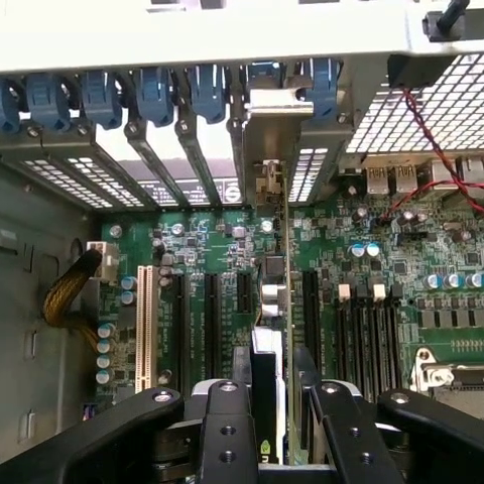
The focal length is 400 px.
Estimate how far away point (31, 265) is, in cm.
19.8
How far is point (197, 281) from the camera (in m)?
0.255
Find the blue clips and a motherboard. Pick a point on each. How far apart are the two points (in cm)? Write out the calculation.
Blue clips: pixel (99, 96), depth ≈ 14.4 cm
Motherboard: pixel (421, 252), depth ≈ 25.0 cm
Offset in the image plane ≈ 17.7 cm
Depth offset = 25.0 − 14.4 = 10.6 cm
Straight-line distance = √(offset in the image plane² + depth offset²) = √(17.7² + 10.6²) = 20.6 cm
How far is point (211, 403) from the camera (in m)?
0.100
